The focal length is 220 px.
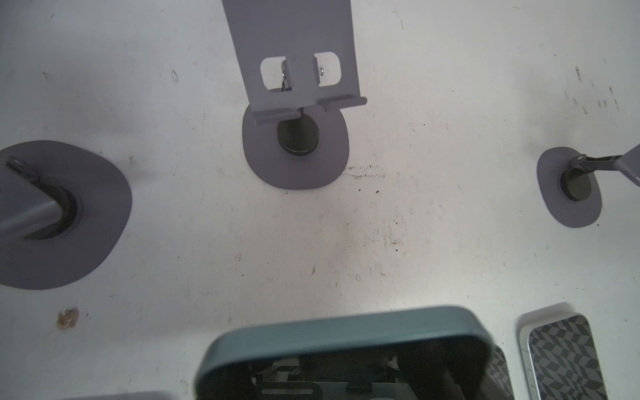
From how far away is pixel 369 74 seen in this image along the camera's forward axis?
21.2 centimetres

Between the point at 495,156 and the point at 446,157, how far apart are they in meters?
0.057

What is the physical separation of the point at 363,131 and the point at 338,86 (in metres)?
0.079

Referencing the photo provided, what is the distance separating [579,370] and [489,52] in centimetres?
30.8

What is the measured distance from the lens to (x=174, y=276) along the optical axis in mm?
147

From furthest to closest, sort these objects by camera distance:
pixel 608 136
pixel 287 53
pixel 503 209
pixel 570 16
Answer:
pixel 570 16 → pixel 608 136 → pixel 503 209 → pixel 287 53

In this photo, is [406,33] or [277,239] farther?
[406,33]

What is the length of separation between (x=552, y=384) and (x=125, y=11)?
441 millimetres

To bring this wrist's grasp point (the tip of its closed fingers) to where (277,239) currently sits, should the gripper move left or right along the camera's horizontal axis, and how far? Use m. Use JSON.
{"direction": "left", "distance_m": 0.050}

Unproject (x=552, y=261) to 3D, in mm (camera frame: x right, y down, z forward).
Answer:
(199, 37, 217)

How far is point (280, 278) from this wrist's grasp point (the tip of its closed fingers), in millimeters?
82

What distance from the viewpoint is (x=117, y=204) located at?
5.81 inches

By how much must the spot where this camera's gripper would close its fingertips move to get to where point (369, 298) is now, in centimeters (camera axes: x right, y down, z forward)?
(1.9, 0.6, 7.8)

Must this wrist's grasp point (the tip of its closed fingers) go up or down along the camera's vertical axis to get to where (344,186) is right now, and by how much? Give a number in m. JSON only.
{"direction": "up", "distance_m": 0.076}

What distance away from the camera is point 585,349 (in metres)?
0.198

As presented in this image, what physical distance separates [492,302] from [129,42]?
0.348 metres

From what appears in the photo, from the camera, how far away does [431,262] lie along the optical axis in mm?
189

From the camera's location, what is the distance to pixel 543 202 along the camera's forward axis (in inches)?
8.97

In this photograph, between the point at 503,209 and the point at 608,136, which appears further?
the point at 608,136

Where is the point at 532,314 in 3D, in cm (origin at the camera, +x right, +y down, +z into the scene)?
(16.8, 7.9, 20.2)

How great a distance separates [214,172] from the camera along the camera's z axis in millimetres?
165

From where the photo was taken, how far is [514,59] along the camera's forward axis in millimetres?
258

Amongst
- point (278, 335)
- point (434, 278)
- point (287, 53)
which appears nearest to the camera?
point (278, 335)

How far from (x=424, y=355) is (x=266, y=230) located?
137 millimetres

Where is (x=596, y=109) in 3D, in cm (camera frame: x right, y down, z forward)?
(30.5, -12.9, 27.4)

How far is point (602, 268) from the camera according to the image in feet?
0.753

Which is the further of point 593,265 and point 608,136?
point 608,136
